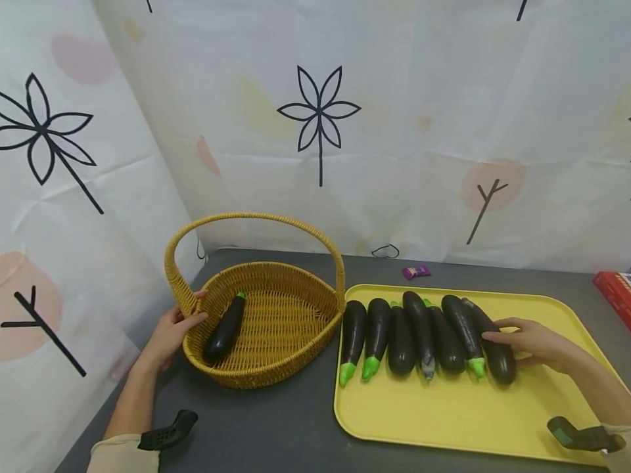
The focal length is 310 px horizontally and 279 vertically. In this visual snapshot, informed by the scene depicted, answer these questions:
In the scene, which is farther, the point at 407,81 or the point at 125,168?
the point at 125,168

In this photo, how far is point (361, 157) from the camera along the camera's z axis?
55.9 centimetres

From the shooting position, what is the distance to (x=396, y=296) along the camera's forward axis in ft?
1.957

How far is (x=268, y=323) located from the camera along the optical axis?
580mm

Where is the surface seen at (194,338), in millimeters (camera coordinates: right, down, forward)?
(-192, 179, 497)

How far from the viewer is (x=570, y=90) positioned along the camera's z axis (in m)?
0.453

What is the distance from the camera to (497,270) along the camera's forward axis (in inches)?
27.46

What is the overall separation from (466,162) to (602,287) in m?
0.423

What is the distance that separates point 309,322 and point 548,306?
447 millimetres

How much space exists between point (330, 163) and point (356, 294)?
11.29 inches

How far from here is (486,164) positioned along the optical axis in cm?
52.8

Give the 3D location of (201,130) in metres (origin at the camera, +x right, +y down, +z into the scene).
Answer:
(-0.201, -0.210, 0.555)

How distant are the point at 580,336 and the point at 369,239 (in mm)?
424

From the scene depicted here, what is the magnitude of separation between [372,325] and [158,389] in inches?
14.07

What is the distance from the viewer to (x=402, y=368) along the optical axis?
478 mm

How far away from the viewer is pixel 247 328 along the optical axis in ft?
1.868

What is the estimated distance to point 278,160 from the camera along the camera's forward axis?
554mm

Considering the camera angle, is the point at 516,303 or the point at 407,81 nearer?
the point at 407,81

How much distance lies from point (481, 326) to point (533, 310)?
0.120 meters

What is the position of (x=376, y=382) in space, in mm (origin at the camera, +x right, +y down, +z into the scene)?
(95, 254, 479)
